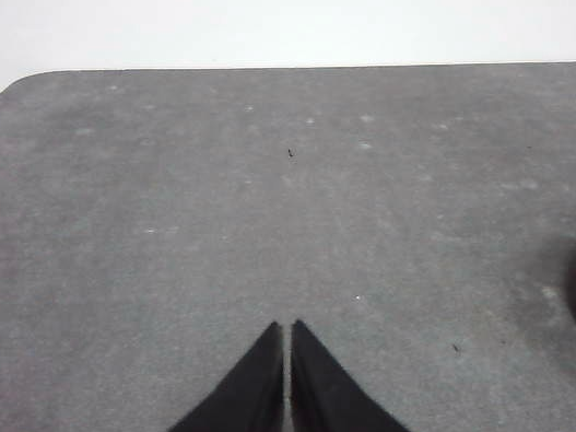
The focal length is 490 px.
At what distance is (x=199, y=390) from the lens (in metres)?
0.25

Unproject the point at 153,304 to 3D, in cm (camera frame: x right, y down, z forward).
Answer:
(-8.1, 5.3, 29.9)

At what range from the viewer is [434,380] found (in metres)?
0.26

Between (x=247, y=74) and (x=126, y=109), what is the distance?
18.4 centimetres

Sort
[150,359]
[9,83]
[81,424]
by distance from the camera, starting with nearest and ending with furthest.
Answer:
1. [81,424]
2. [150,359]
3. [9,83]

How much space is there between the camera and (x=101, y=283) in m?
0.31

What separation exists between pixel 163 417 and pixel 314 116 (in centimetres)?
39.1

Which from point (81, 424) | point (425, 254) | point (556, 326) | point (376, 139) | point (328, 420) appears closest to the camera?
point (328, 420)

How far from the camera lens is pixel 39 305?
297mm

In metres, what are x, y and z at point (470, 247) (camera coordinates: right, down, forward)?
(0.129, 0.022, 0.351)

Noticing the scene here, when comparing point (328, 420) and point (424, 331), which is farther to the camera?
point (424, 331)

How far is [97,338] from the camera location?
27.6 cm

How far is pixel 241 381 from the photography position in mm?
92

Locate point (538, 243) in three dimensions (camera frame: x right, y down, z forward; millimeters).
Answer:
(178, 20, 356)

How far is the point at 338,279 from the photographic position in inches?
12.63

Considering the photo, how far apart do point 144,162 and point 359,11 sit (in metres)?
0.38

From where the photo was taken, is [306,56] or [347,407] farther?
[306,56]

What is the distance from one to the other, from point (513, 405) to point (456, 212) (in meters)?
0.17

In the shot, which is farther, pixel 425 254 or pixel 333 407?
pixel 425 254

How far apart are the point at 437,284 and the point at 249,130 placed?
0.915 feet

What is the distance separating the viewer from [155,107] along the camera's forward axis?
570 mm

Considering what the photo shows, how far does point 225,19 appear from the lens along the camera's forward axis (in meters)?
0.66

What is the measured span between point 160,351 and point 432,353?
0.482 ft
